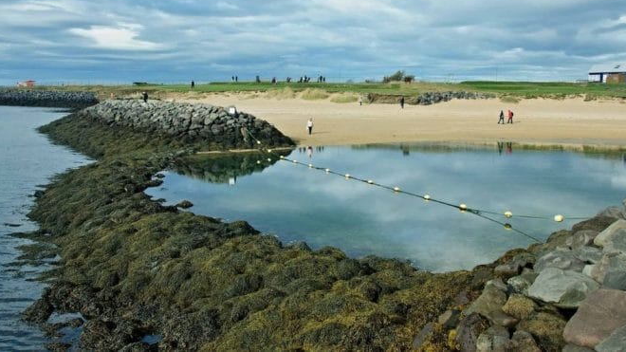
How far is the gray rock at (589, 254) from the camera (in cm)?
753.5
